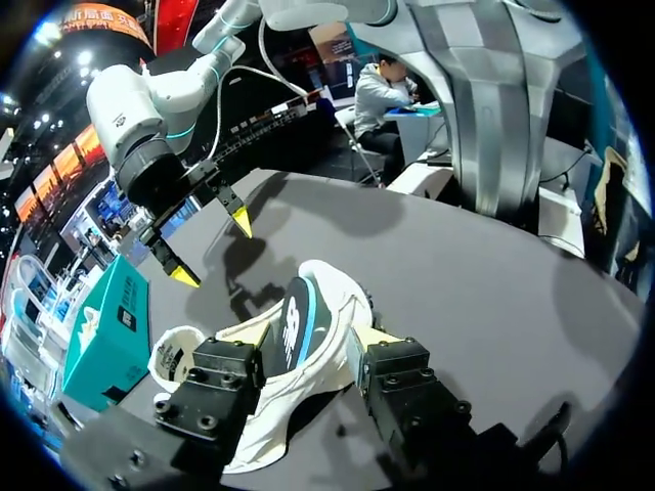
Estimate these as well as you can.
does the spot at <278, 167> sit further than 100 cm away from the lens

yep

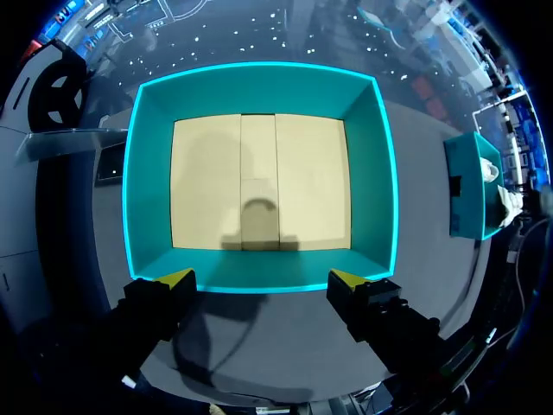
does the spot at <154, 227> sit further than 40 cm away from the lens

nope

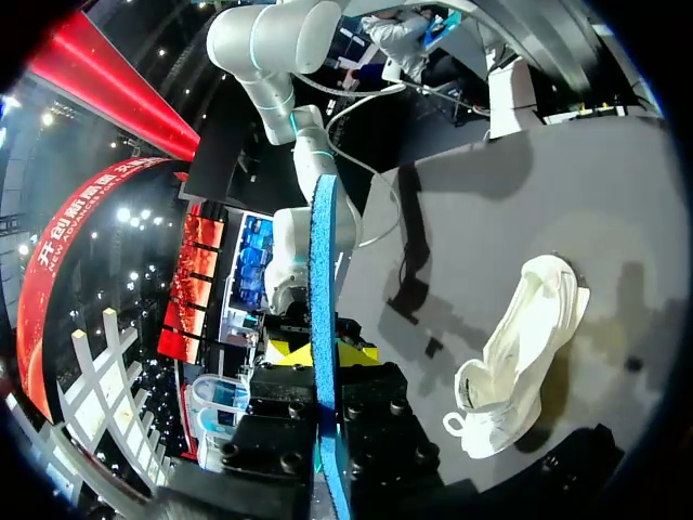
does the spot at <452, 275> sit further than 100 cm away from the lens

nope

